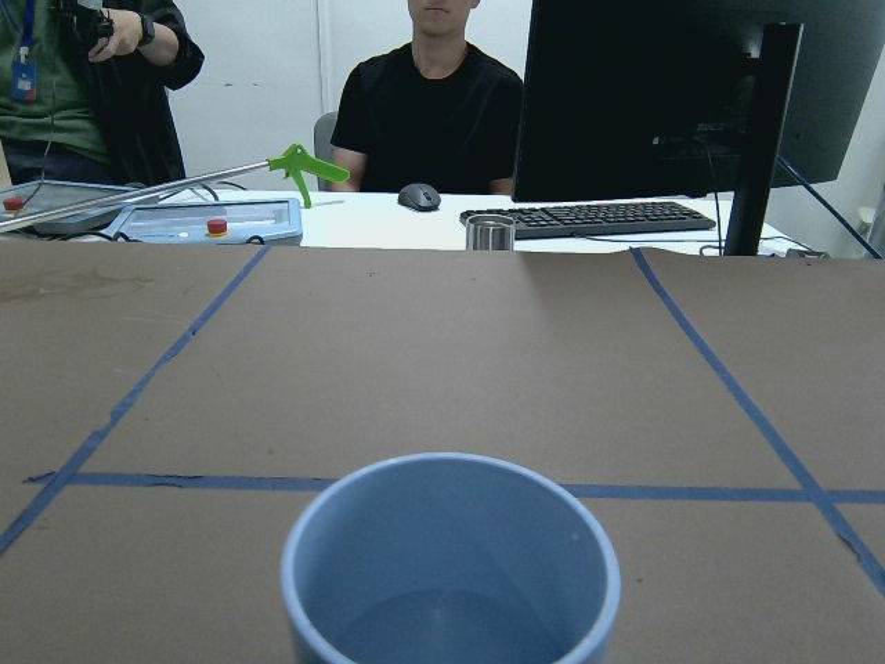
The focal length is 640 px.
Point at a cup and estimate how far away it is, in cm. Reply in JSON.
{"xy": [434, 556], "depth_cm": 19.3}
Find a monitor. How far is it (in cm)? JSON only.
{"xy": [650, 97], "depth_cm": 74.2}
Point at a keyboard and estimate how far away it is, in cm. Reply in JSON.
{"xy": [578, 220], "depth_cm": 113.5}
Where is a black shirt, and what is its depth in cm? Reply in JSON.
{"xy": [440, 132], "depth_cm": 150.1}
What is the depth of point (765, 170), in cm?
74.1
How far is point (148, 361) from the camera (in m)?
0.457
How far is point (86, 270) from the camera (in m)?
0.625
